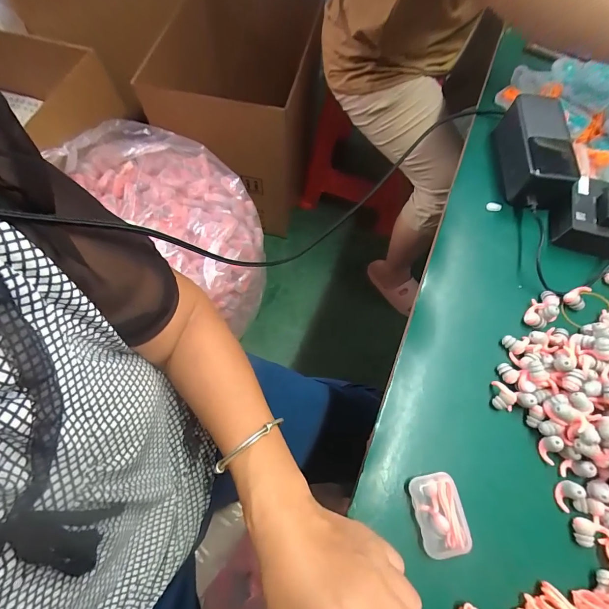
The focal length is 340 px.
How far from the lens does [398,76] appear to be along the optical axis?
660mm

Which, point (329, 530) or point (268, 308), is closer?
point (329, 530)

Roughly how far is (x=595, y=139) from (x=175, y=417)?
58.9 cm

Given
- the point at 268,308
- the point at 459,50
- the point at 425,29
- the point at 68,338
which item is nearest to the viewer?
the point at 68,338

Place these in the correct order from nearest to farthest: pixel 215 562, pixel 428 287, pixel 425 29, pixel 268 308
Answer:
pixel 428 287, pixel 215 562, pixel 425 29, pixel 268 308

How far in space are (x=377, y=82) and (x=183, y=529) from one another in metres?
0.780

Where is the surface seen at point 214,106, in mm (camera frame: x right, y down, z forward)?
(-211, -465, 794)

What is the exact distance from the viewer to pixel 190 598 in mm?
430

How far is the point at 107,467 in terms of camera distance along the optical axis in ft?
0.787

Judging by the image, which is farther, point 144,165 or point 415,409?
point 144,165

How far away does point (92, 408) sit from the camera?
231mm

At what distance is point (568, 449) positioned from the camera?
0.920ft

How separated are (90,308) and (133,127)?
0.845m

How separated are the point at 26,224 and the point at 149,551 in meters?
0.293

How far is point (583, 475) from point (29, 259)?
0.421 meters

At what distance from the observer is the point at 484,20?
0.623 meters

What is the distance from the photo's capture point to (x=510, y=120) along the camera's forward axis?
39.8cm

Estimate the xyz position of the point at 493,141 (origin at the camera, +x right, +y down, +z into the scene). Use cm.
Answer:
(23.3, -20.1, 41.7)

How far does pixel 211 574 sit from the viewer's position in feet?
1.462

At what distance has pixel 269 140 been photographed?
0.863 metres

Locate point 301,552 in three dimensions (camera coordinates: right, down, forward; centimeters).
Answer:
(-0.2, 15.7, 21.6)

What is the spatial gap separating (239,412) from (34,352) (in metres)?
0.142

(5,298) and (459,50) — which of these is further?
(459,50)
